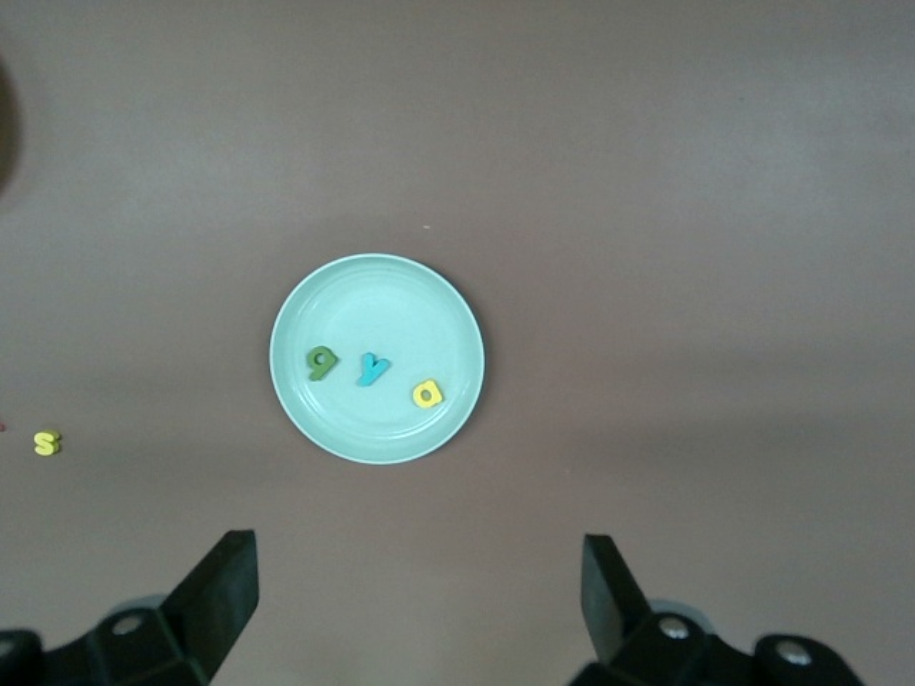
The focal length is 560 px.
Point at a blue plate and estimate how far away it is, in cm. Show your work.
Pixel: (386, 307)
Endpoints: (270, 359), (483, 359)
Span in the image = 483 - 270 = 213 px
Real span ≈ 19.8 cm
Distance = focal length · real span / span in the image = 560 · 19.8 / 213 = 52.1 cm
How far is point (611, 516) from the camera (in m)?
0.554
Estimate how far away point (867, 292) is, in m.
0.504
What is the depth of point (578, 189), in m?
0.497
